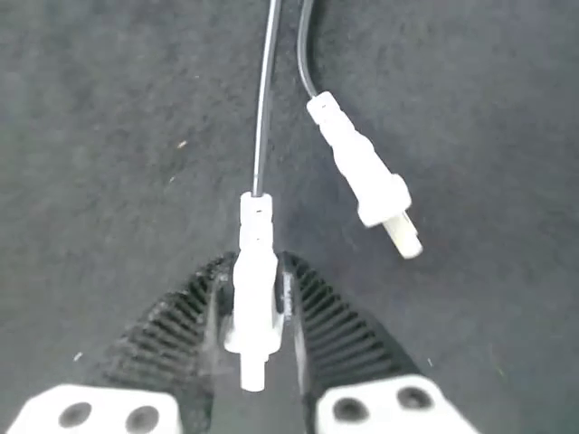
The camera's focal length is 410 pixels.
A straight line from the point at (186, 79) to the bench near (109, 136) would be 0.031 metres long.
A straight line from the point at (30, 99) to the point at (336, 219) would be 0.101 metres long.
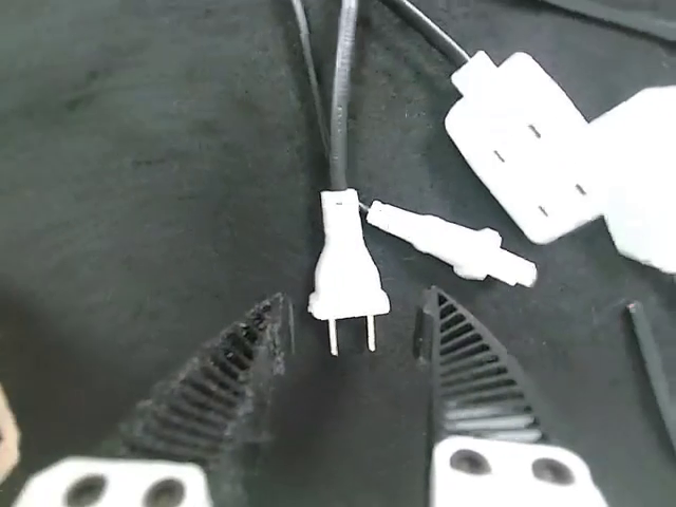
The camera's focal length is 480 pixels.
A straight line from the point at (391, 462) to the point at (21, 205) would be 0.147 metres long.
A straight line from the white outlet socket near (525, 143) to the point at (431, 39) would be 0.045 metres long.
